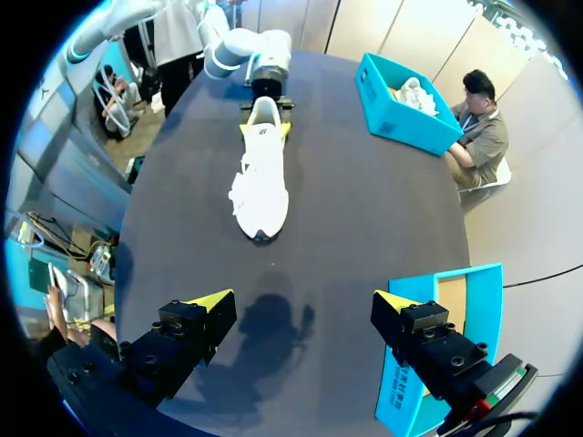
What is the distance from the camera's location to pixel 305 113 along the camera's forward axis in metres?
0.487

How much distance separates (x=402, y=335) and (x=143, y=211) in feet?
1.680

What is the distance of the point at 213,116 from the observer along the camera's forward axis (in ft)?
1.456

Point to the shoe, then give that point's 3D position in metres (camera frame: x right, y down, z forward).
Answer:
(260, 187), at (-0.076, -0.063, 0.316)

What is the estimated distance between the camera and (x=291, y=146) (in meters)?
0.441

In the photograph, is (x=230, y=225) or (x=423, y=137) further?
(x=423, y=137)

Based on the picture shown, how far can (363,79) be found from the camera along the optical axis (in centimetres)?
52.3

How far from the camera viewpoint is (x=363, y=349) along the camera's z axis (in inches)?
12.68

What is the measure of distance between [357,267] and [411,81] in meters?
0.726

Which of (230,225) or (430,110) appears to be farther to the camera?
(430,110)

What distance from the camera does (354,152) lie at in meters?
0.465

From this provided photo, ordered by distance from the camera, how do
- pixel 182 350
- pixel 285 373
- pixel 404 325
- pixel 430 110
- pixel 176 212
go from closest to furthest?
pixel 182 350 < pixel 404 325 < pixel 285 373 < pixel 176 212 < pixel 430 110

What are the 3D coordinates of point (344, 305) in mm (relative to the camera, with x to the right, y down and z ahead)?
(79, 160, 347)

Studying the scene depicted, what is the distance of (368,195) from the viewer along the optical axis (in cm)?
43.0

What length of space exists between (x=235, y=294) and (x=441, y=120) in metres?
0.804

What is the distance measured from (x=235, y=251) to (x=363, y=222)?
0.272 m

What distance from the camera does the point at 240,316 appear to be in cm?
31.4

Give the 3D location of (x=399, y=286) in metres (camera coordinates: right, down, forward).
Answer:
(0.188, 0.124, 0.335)
